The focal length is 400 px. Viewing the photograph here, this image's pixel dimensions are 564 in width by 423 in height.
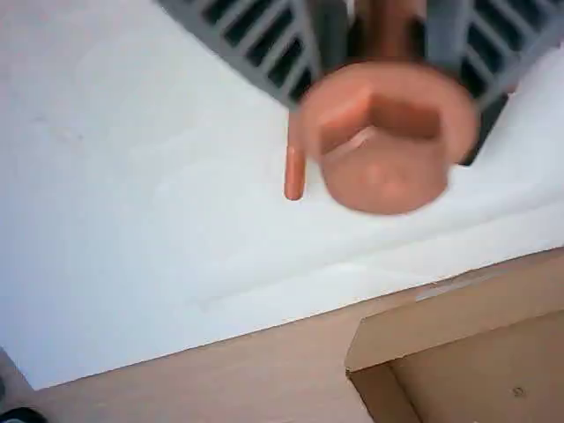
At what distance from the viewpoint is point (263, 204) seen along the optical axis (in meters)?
0.264

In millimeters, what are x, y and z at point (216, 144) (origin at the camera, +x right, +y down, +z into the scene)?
(-42, -43, 255)

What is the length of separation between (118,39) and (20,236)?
0.157m

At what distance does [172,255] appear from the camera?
0.920 ft

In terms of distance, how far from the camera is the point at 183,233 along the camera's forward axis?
0.275 meters

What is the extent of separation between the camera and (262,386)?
30.0 cm

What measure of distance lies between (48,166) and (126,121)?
0.067 metres

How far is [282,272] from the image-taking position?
0.276m

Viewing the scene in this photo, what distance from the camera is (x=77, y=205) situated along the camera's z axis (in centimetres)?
27.9

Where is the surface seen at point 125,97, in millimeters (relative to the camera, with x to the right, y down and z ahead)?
(-98, -71, 250)

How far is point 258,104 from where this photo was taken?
0.243 metres

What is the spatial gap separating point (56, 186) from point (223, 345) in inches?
6.43

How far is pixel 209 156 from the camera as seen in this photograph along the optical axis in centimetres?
25.8

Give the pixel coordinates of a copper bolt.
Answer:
[382, 140]

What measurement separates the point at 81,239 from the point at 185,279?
0.079 metres
